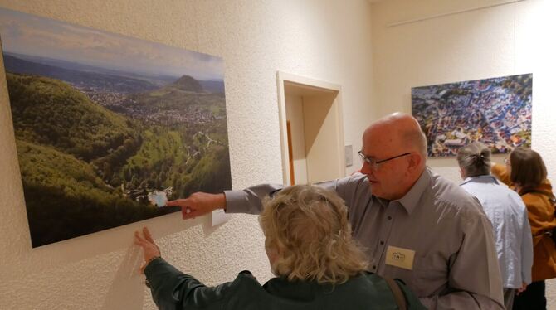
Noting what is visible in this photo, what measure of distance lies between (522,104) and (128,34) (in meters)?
3.72

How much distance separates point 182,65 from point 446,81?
3339mm

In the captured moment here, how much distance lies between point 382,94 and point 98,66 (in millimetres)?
3627

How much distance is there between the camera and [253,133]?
6.66ft

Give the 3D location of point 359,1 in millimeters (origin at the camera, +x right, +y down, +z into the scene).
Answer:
(891, -1678, 3865)

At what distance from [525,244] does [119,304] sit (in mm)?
2595

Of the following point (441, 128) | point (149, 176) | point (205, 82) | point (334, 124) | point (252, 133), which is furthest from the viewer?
point (441, 128)

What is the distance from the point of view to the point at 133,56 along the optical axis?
132 cm

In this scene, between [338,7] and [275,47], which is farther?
[338,7]

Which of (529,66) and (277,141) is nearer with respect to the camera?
(277,141)

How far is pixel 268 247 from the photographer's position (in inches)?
40.6

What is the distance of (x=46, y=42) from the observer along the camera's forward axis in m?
1.05

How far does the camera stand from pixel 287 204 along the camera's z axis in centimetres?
101

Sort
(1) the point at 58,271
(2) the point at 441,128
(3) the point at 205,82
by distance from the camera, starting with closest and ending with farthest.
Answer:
(1) the point at 58,271, (3) the point at 205,82, (2) the point at 441,128

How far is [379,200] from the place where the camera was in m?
1.46

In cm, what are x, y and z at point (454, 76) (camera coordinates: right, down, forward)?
(193, -86, 389)

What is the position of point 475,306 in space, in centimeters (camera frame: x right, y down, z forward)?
(65, 50, 116)

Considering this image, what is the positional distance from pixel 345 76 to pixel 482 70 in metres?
1.55

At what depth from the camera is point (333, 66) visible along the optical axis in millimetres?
3148

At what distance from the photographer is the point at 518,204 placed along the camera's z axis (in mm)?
2424

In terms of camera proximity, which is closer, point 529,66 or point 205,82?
point 205,82

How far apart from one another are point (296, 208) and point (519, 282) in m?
2.26

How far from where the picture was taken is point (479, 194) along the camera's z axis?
2428 mm
